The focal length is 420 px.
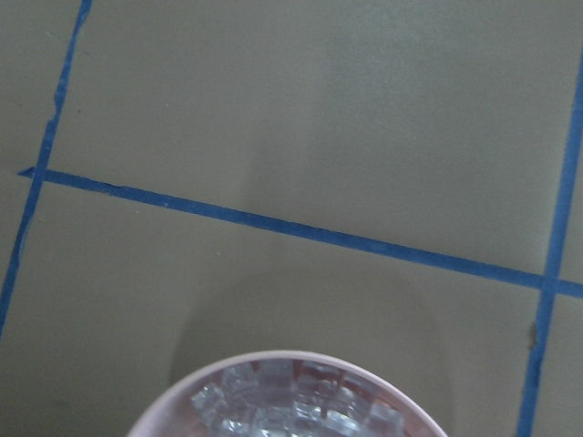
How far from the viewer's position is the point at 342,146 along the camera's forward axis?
32.5 centimetres

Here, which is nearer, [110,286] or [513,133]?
[513,133]

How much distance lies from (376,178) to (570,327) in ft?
0.560

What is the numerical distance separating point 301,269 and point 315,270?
11 millimetres

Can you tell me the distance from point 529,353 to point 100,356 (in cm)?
31.9

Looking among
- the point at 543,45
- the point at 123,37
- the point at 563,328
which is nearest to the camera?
the point at 563,328

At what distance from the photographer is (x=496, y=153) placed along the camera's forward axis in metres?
0.312

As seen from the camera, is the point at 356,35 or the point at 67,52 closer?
the point at 356,35

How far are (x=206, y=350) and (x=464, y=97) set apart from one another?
0.899 feet

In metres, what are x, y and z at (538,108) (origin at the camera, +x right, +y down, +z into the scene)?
(0.182, -0.080, 0.311)

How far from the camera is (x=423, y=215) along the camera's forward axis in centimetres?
31.3

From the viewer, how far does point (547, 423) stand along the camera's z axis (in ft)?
0.949

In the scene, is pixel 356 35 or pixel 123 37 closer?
pixel 356 35

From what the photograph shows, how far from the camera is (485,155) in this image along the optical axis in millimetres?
312

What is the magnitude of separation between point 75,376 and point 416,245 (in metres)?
0.283

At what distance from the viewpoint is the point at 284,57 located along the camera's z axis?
0.337 meters

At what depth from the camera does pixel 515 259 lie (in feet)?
0.993

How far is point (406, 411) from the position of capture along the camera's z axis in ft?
0.776

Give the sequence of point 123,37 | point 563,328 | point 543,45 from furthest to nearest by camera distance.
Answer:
point 123,37, point 543,45, point 563,328

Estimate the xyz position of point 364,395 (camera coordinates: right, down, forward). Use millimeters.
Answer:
(45, 112, 265)

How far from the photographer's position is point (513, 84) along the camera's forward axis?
1.033 ft

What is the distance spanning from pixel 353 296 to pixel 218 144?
6.26 inches

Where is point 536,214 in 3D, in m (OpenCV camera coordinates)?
(0.176, -0.002, 0.304)
